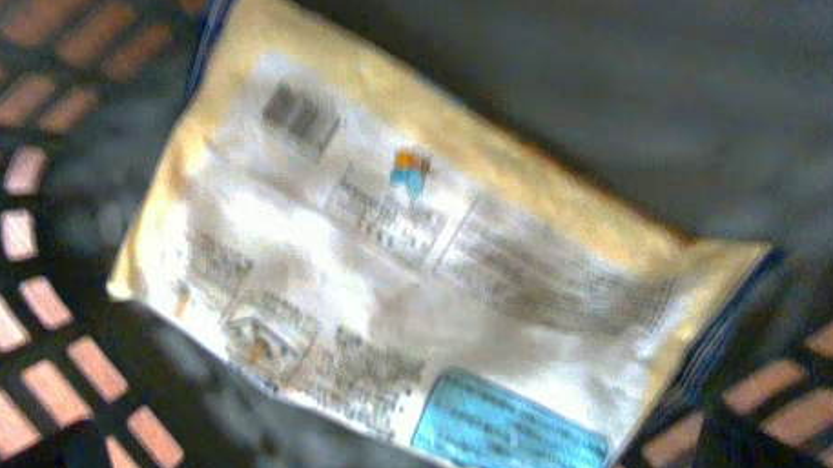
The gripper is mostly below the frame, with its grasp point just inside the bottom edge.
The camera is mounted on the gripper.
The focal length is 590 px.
The forward distance from the fingertips along the approach axis to the packet is 0.11 meters.
For alignment with the packet, the direction of travel is right.
